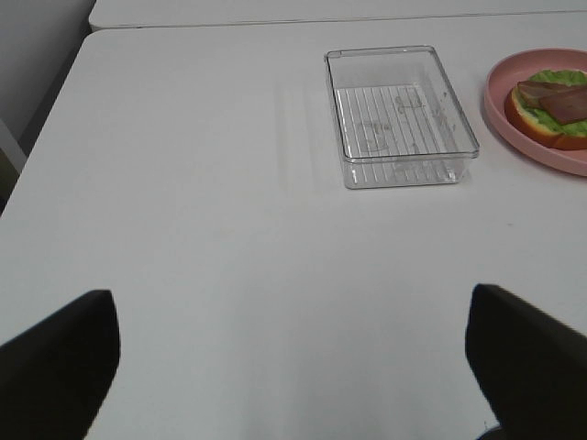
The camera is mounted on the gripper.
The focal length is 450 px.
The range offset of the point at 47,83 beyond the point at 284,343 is 27.8cm.
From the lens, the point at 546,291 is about 39.3cm away.
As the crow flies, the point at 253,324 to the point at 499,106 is 38.8cm.
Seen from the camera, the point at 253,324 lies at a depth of 37.5cm.
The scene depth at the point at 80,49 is 64.8cm.
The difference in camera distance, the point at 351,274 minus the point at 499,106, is -13.6cm.
